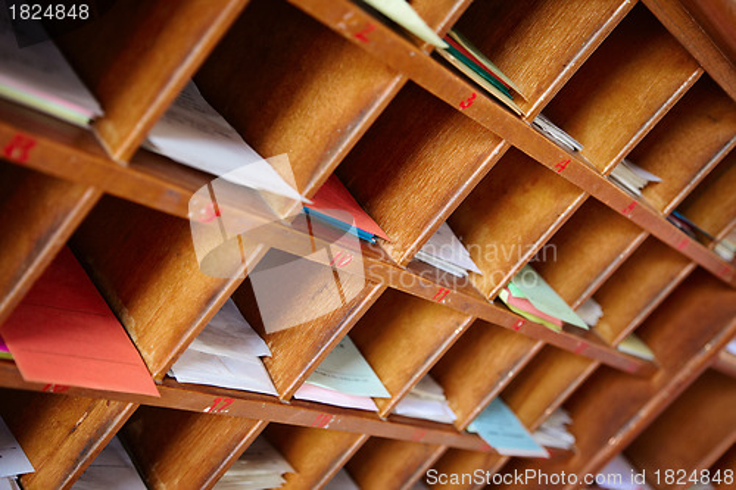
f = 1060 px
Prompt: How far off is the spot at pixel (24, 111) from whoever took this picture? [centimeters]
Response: 64.2

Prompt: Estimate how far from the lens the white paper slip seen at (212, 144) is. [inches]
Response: 28.5

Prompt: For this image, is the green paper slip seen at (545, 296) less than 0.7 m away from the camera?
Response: no

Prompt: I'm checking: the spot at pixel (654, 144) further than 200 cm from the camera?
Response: no

